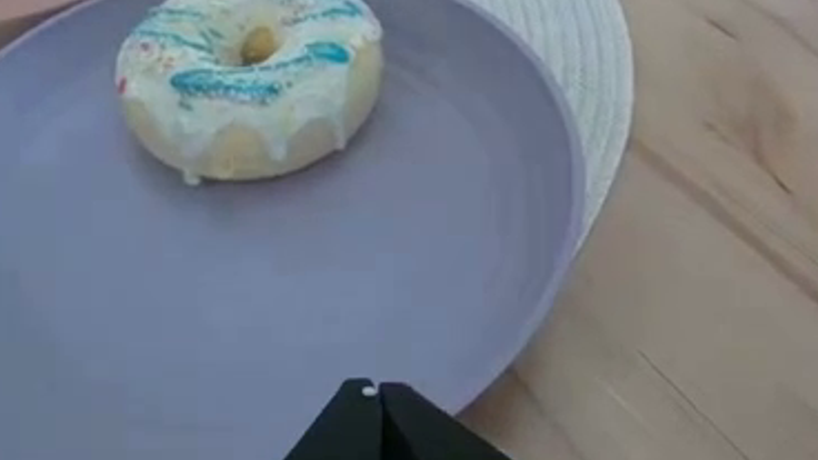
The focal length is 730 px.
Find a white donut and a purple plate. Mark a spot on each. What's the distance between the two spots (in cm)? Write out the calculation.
White donut: at (243, 125), depth ≈ 20.0 cm
Purple plate: at (130, 316), depth ≈ 19.7 cm
Difference in the image plane ≈ 6.1 cm
Depth difference = 20.0 − 19.7 = 0.3 cm
Total distance = √(difference in the image plane² + depth difference²) = √(6.1² + 0.3²) = 6.1 cm
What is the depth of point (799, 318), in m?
0.180
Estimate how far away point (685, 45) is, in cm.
24.2
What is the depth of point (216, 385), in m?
0.182
